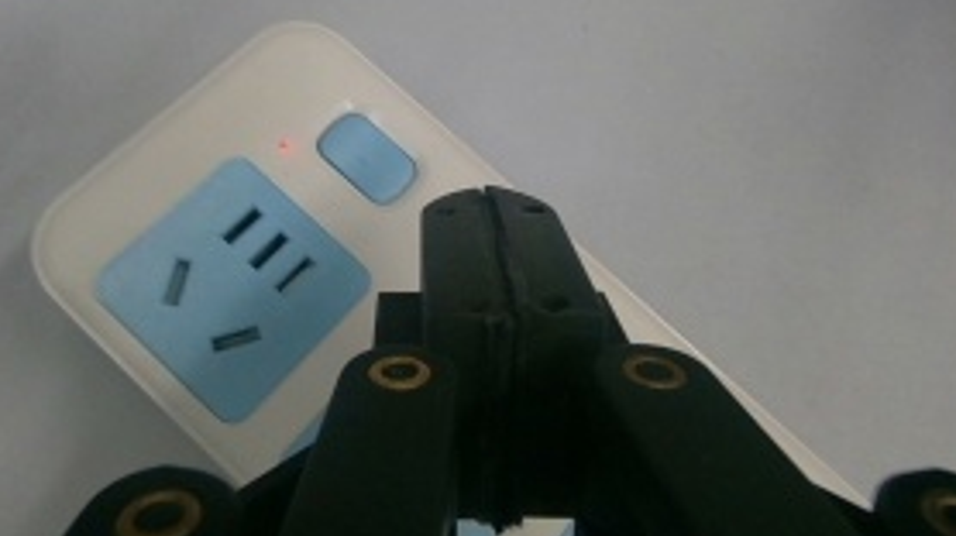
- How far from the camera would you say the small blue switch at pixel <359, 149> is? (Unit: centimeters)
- 14.0 centimeters
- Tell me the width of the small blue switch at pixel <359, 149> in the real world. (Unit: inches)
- 0.4 inches
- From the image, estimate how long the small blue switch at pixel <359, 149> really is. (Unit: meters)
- 0.018 meters
